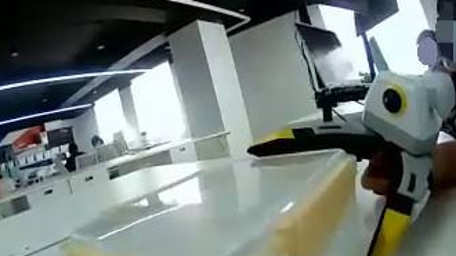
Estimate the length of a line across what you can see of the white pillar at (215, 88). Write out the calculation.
Real size: about 96.4 cm
Opposite edges: (181, 98), (238, 83)
Size in pixels = sqrt((238 - 181)^2 + (98 - 83)^2) = 59 px
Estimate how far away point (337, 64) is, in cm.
91.2
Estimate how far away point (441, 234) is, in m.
0.178
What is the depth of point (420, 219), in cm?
21.5
